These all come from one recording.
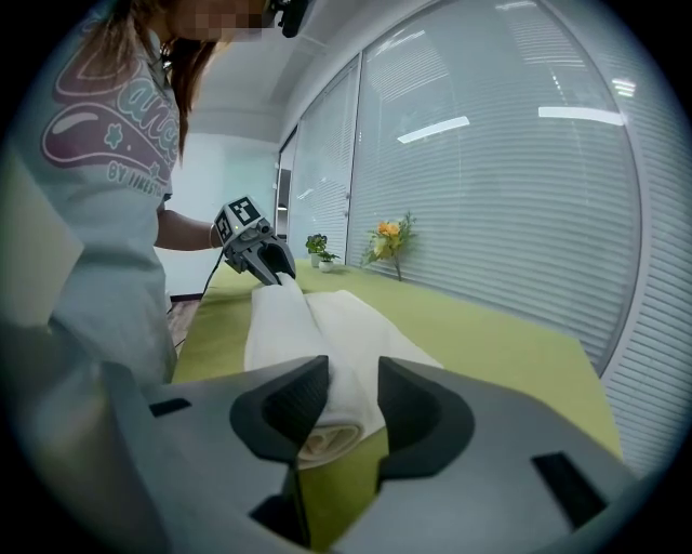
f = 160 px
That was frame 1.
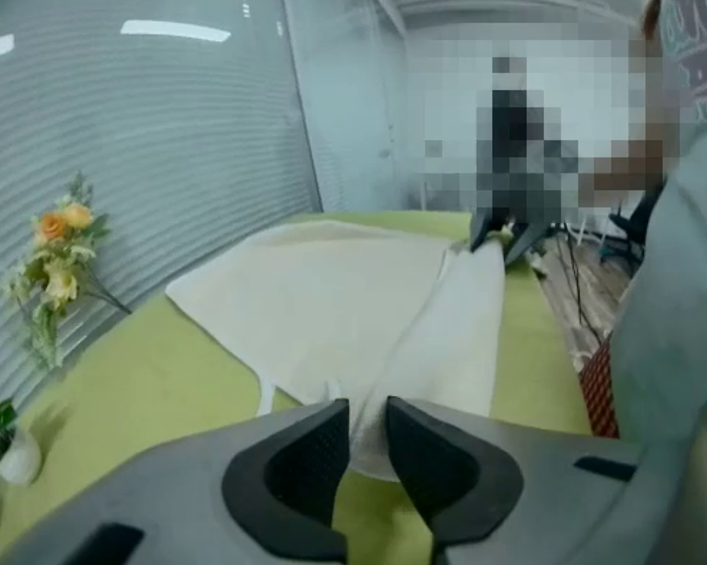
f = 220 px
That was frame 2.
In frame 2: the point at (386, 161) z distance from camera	143.6 cm
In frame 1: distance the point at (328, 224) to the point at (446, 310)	86.5 cm
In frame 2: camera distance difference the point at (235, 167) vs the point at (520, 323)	32.1 cm
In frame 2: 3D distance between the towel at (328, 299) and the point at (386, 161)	152.7 cm
